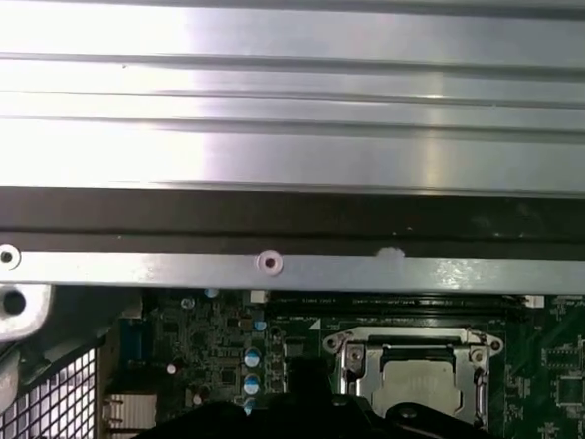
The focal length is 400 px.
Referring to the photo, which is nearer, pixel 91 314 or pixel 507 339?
pixel 91 314

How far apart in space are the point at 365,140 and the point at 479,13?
0.11m

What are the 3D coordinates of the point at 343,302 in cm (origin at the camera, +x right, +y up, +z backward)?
(2.9, -4.6, -22.2)

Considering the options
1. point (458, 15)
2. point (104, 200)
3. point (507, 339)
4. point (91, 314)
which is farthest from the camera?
point (458, 15)

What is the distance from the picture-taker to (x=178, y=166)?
9.56 inches

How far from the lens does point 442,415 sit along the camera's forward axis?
0.11 metres

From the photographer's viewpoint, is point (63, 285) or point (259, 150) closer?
point (63, 285)

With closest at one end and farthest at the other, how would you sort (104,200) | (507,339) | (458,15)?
(104,200) < (507,339) < (458,15)

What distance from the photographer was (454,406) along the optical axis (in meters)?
0.22

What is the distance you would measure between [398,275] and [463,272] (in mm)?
12

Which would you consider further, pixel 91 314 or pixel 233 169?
pixel 233 169

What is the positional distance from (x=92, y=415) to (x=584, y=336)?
0.27 metres

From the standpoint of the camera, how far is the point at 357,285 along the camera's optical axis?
7.5 cm

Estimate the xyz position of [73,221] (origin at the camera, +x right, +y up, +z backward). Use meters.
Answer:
(-0.041, 0.000, -0.072)

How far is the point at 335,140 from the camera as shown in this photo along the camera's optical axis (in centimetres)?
24.9

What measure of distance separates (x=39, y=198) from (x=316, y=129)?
0.20m

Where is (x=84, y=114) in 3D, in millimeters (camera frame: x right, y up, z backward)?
(-129, 65, -239)

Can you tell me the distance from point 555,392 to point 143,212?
25.7cm

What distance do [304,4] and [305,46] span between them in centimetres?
2.7

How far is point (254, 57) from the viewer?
0.24m

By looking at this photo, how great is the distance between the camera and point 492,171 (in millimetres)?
252

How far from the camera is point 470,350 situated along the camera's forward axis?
0.722 feet

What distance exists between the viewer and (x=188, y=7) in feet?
0.80
